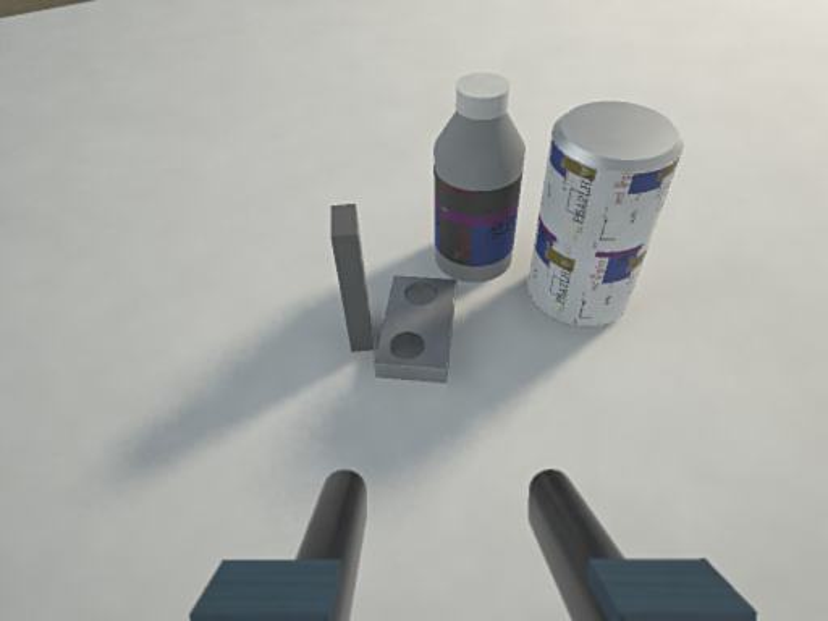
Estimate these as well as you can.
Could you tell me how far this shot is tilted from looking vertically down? 43°.
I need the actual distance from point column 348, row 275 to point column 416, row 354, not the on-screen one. 7.3 centimeters.
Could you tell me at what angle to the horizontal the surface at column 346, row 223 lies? 1°.
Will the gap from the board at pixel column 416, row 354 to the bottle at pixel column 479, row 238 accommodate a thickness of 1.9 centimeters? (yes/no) No.
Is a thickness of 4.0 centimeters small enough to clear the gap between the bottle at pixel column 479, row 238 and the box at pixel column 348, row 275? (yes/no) Yes.
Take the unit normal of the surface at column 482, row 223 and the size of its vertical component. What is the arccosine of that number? 90°.
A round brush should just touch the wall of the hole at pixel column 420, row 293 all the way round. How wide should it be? 2.1 centimeters.
